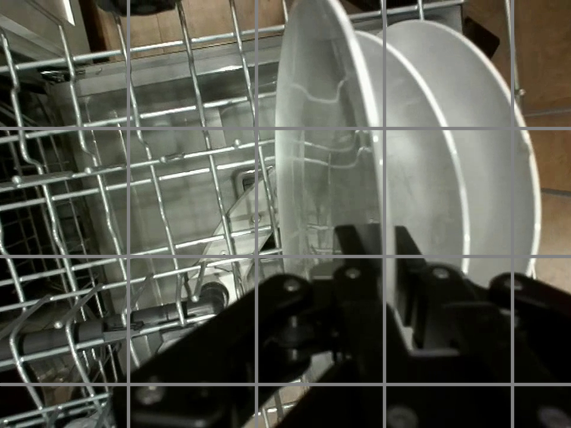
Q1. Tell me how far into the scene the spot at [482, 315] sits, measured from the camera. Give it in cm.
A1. 10

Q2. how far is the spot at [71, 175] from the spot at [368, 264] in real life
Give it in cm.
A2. 28

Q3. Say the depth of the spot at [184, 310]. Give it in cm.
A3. 36

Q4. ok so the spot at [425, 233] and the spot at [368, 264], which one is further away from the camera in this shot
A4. spot at [425, 233]

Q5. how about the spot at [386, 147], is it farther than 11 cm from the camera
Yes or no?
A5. yes

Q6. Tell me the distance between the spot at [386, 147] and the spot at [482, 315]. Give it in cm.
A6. 15

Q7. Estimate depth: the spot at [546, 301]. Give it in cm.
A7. 11

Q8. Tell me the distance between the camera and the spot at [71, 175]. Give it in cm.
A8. 34

